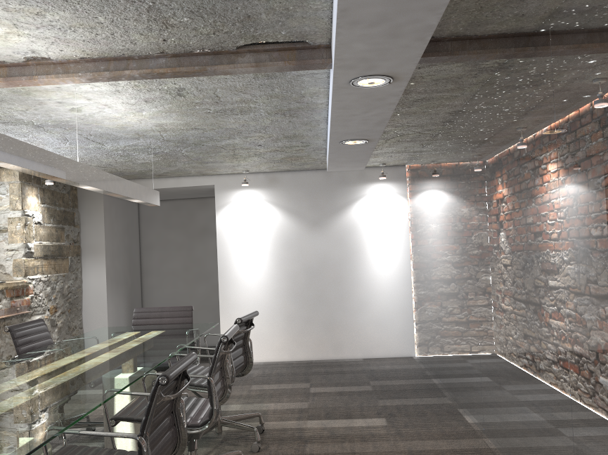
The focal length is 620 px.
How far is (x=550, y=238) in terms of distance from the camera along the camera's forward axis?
2.70 meters

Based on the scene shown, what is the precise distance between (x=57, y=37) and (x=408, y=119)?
8.76 ft

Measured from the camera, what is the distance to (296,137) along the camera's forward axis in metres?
5.04

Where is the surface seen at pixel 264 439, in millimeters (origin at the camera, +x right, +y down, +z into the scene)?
(-258, 1395, 4069)

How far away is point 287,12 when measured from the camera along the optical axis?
242cm

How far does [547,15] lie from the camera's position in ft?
8.52

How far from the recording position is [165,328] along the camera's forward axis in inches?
177

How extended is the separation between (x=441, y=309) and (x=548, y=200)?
272 centimetres

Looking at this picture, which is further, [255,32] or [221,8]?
[255,32]

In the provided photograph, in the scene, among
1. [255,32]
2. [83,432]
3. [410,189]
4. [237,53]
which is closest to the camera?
[83,432]

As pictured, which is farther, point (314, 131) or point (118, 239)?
point (118, 239)

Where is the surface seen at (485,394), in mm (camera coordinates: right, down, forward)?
(1140, 1050, 3928)

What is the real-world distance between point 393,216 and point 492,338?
3.42 metres

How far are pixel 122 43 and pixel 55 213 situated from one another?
14.0 feet

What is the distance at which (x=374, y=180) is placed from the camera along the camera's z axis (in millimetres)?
7049

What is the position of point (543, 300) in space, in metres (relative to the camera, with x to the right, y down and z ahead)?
(1.08, 0.33, 2.81)

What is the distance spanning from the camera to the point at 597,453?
7.59ft

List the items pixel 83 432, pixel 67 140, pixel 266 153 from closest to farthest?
pixel 83 432 < pixel 67 140 < pixel 266 153

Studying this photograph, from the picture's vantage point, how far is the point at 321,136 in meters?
5.05

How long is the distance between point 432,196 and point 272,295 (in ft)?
7.85

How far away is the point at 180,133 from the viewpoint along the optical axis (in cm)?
465

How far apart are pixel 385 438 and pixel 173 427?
195cm

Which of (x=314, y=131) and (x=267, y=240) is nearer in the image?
(x=314, y=131)
